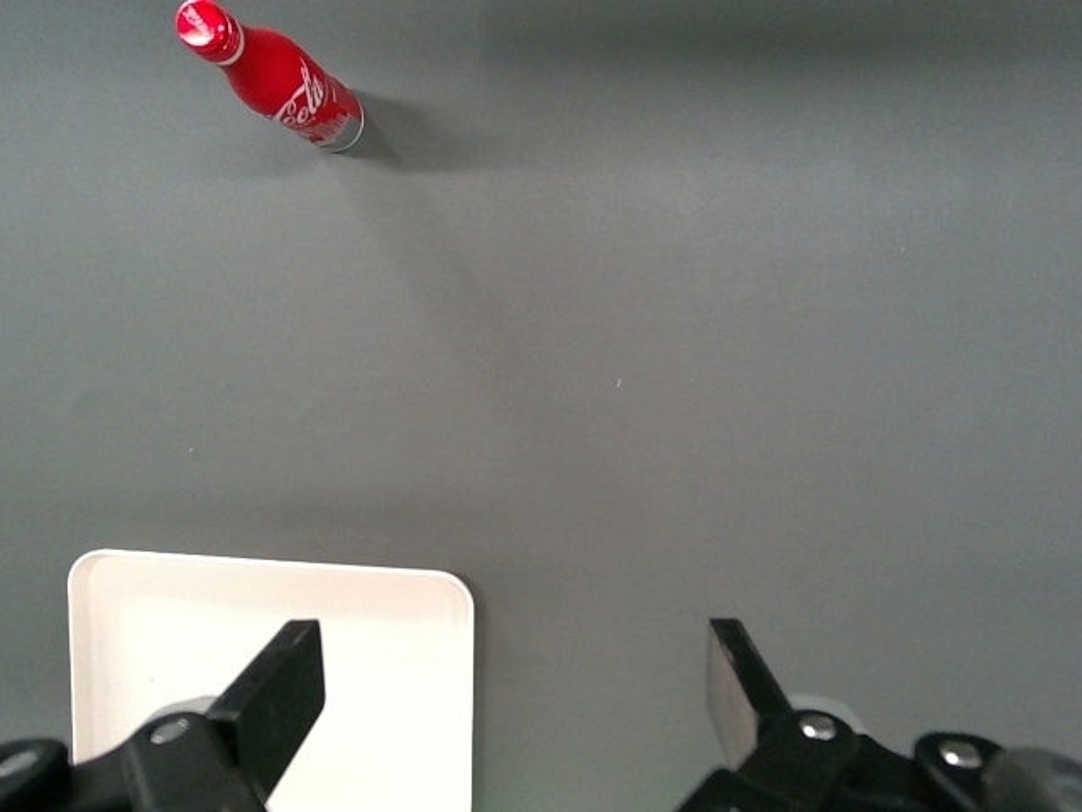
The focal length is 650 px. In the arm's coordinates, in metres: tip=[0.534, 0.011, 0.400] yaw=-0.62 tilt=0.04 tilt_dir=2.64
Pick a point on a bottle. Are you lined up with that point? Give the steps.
Bottle: at (273, 75)
Where the gripper would land: (560, 405)
Offset right in the picture ≈ -0.170 m
Offset up in the picture ≈ 0.228 m
Picture right, in the arm's axes = (cos(yaw), sin(yaw)) = (cos(-0.62), sin(-0.62)) = (0.814, -0.581)
Picture up, in the arm's axes = (-sin(yaw), cos(yaw)) = (0.581, 0.814)
Move = offset right * picture right + offset up * picture up = -0.170 * (0.814, -0.581) + 0.228 * (0.581, 0.814) = (-0.006, 0.284) m
Target = tip + move = (0.534, 0.011) + (-0.006, 0.284) = (0.528, 0.295) m
Distance to move = sqrt((-0.006)^2 + 0.284^2) = 0.284 m
Lined up (within 0.02 m)? 0.284 >= 0.02, so no
